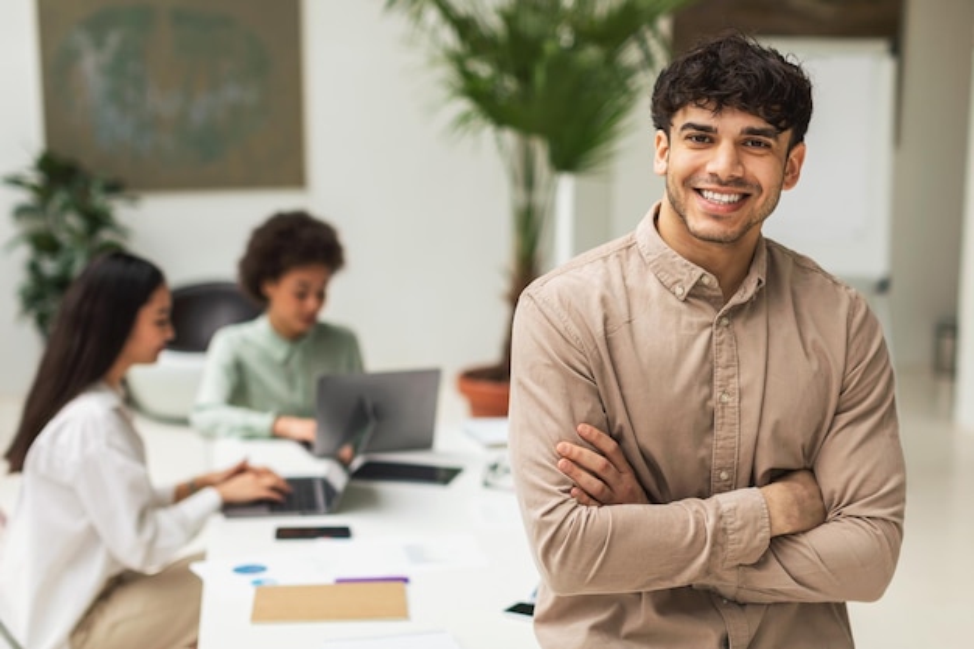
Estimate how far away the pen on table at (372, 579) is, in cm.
211.7
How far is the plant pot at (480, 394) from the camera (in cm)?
492.2
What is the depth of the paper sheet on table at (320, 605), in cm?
200.0
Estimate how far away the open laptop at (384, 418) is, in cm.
294.1
